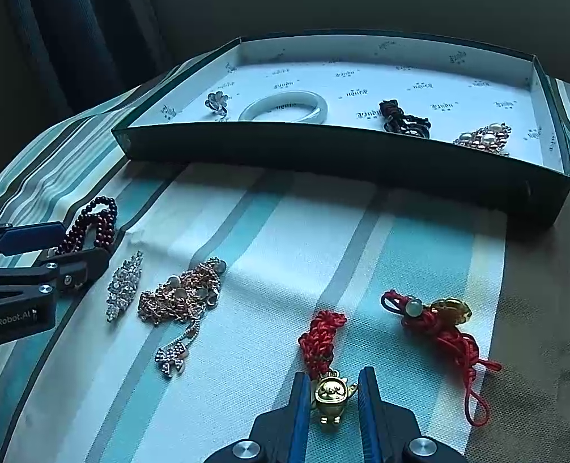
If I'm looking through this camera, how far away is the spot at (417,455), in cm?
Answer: In camera coordinates, the spot at (417,455) has a depth of 6.2cm.
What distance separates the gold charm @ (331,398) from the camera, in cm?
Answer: The gold charm @ (331,398) sits 10.9cm from the camera.
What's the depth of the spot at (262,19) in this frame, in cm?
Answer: Seen from the camera, the spot at (262,19) lies at a depth of 69.9cm.
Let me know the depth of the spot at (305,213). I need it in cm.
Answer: The spot at (305,213) has a depth from the camera of 18.5cm.
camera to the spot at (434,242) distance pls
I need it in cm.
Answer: The spot at (434,242) has a depth from the camera of 15.3cm.
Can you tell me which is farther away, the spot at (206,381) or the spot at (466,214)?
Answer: Of the spot at (206,381) and the spot at (466,214), the one sitting further away is the spot at (466,214).
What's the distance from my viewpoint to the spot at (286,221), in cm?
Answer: The z-distance from the camera to the spot at (286,221) is 18.3cm.
